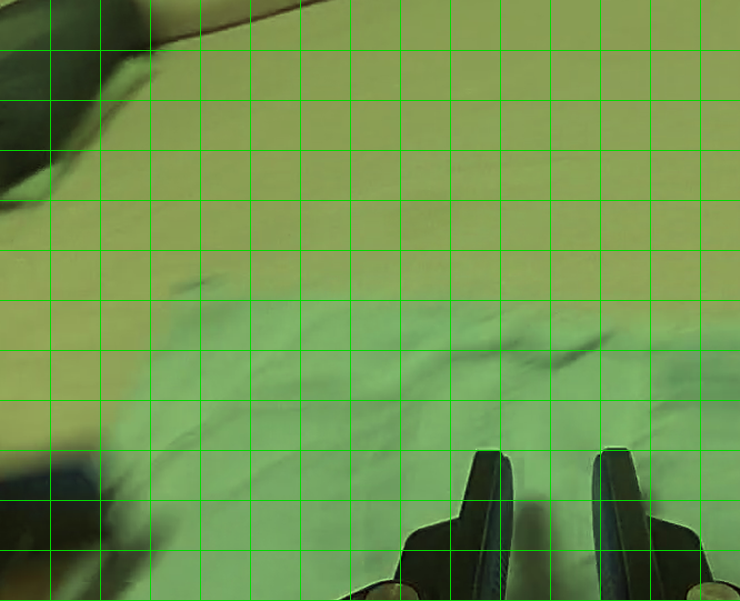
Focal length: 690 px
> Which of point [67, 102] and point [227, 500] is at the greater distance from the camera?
Point [67, 102].
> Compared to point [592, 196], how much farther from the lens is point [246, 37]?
Around 0.296 metres.
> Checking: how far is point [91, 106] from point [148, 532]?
Around 0.459 metres.
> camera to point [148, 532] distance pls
Around 0.228 metres.
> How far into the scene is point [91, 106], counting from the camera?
Around 0.570 metres.
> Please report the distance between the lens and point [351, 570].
Around 0.182 metres.
